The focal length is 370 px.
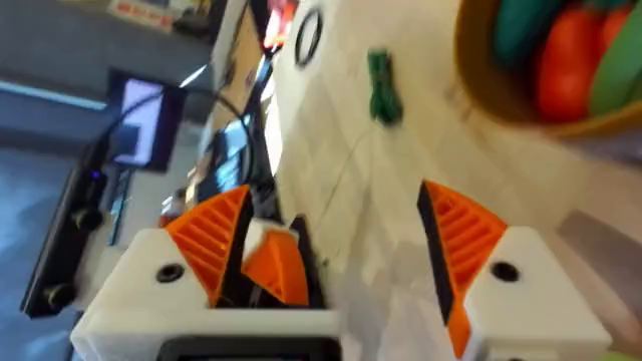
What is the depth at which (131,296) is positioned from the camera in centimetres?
11.3

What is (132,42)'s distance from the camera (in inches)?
113.23

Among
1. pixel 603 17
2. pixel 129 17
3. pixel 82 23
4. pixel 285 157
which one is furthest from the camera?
pixel 129 17

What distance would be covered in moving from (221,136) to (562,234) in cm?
99.5

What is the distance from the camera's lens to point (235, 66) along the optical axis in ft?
5.978

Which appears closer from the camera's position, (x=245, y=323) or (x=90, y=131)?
(x=245, y=323)

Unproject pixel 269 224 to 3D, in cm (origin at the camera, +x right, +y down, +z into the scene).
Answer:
(-4.2, 3.7, 27.4)

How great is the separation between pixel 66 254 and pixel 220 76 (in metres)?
2.040

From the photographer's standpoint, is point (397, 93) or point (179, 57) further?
point (179, 57)

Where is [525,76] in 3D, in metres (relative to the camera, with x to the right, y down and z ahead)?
(0.125, -0.062, 0.229)

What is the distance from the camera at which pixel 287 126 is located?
2.380ft

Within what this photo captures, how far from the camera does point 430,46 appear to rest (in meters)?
0.390

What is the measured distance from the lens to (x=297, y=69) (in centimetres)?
73.8

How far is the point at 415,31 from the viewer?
16.43 inches

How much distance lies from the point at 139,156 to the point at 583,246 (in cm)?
198.9

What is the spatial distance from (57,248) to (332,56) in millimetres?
456

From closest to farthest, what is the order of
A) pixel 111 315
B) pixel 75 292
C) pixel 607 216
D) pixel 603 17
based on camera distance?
pixel 111 315 → pixel 603 17 → pixel 607 216 → pixel 75 292

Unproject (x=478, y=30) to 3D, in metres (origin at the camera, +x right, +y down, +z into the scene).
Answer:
(0.092, -0.086, 0.219)

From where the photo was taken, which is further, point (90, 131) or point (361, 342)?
point (90, 131)

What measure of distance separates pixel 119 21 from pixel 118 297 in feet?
11.326

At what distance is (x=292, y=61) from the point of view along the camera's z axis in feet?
2.530

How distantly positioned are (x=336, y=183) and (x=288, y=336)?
41.5 cm

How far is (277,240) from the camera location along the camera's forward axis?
263 mm
